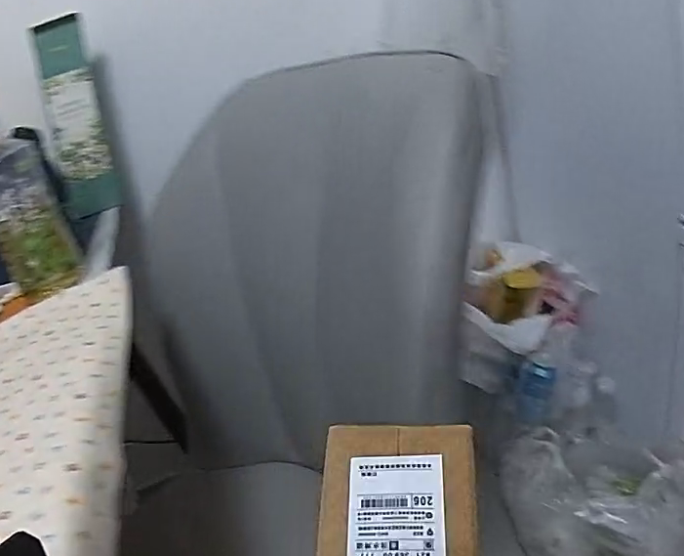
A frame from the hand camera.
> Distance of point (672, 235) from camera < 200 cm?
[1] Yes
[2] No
[1] Yes
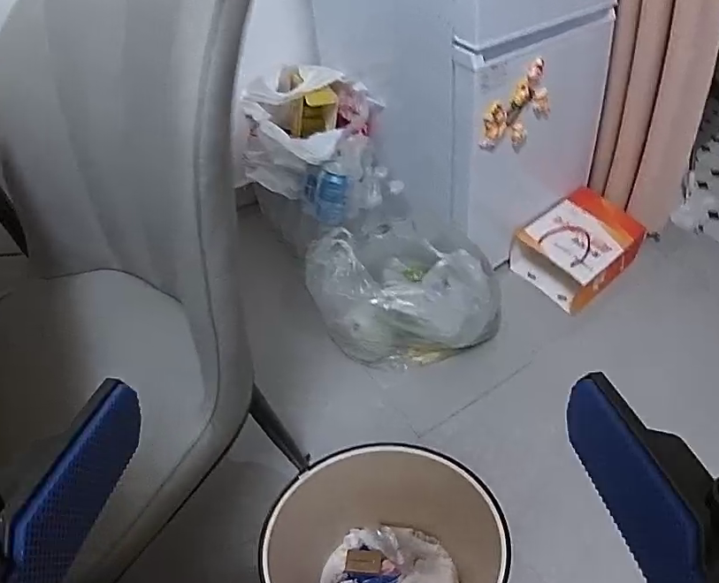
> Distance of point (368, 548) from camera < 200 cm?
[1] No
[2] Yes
[2] Yes
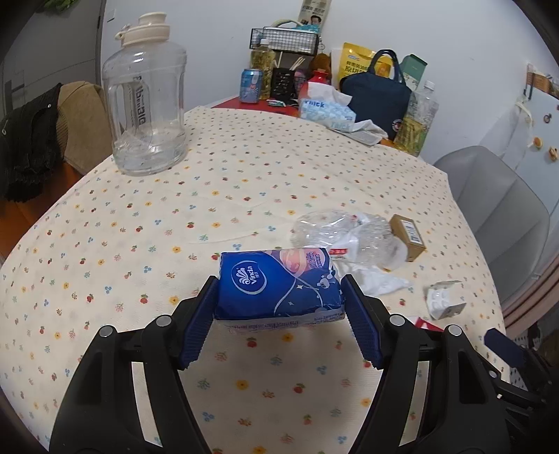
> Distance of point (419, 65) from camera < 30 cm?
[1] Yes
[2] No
[2] No
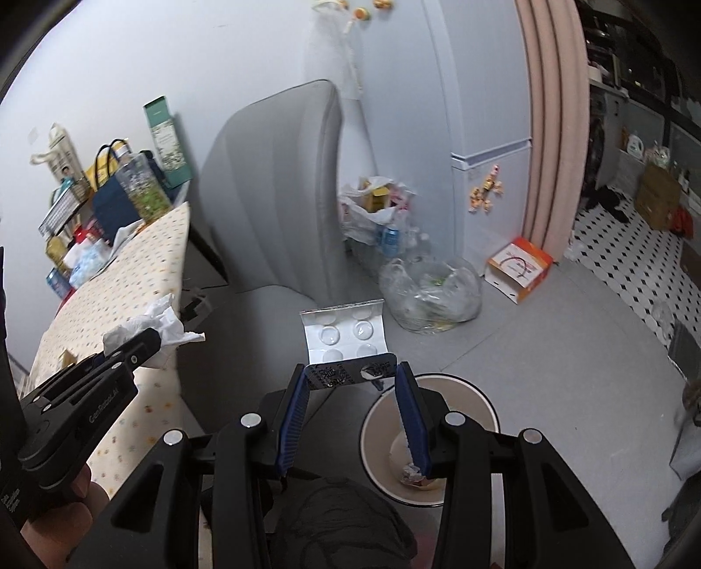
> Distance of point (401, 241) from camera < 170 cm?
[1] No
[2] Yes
[2] Yes
